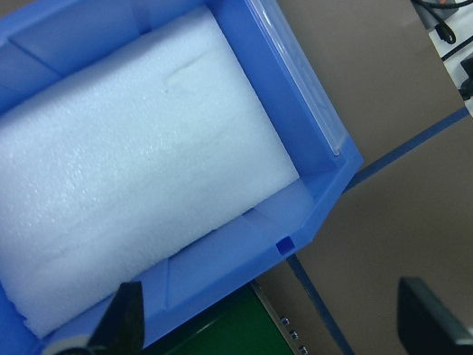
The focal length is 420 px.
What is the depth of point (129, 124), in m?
0.350
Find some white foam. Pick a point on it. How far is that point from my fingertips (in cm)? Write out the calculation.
Where the fingertips would meet: at (266, 289), depth ≈ 16.0 cm
White foam: at (153, 146), depth ≈ 35.3 cm
Ahead = object depth - fingertip depth = 35.3 - 16.0 = 19.3 cm
Right of the fingertips ≈ -8.1 cm
Down from the fingertips ≈ -5.2 cm
Distance = √(ahead² + right² + down²) = √(19.3² + (-8.1)² + (-5.2)²) = 21.6 cm
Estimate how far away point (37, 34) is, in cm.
25.2
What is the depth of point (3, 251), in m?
0.330
